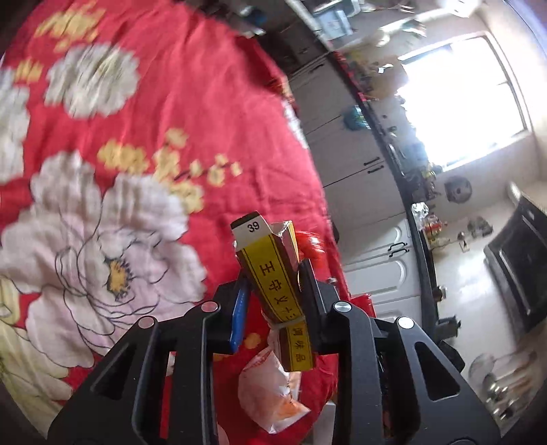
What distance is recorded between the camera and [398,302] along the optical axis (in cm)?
74.5

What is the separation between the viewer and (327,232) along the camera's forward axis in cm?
39.1

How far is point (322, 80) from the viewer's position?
1204mm

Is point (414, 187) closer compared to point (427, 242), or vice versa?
point (427, 242)

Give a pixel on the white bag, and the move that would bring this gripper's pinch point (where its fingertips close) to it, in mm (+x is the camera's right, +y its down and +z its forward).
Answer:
(270, 387), offset (-2, 97, -6)

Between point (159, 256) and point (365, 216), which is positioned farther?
point (365, 216)

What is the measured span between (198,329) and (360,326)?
0.189ft

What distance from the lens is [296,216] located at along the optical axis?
0.311 meters

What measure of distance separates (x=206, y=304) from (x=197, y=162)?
0.514 feet

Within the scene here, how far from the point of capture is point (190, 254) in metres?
0.166

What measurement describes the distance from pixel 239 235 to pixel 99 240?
0.102m

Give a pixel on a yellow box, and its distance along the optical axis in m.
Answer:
[274, 274], 0.104 m

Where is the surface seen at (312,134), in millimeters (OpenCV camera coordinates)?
(286, -601, 1430)

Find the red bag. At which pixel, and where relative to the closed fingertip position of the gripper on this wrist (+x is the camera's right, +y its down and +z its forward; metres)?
[309, 243], offset (0.042, -0.005, 0.109)

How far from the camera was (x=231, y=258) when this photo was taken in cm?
20.1

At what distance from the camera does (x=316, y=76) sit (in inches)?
47.59

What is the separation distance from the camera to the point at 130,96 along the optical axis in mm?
147

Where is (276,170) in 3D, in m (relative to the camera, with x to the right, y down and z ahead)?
(0.004, -0.068, 0.302)

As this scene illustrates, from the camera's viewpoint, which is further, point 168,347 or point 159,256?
point 159,256

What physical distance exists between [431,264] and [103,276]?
133.7cm
